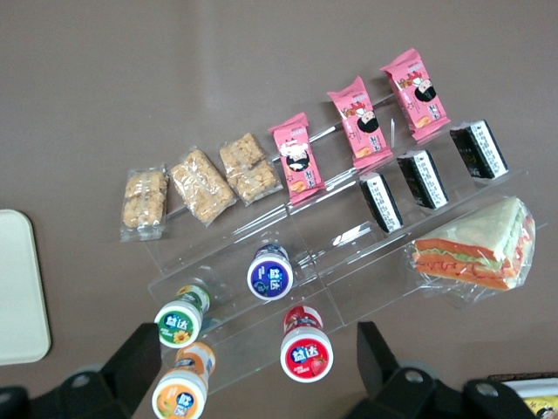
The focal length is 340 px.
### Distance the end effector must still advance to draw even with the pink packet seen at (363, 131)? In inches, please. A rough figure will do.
14 inches more.

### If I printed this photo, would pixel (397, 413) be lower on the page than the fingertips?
Yes.

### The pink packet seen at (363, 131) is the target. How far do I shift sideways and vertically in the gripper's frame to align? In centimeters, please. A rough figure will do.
To center the pink packet seen at (363, 131) on the tool axis, the gripper moves 12 centimeters to the right and 12 centimeters up.

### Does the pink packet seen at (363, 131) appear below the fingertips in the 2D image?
No.

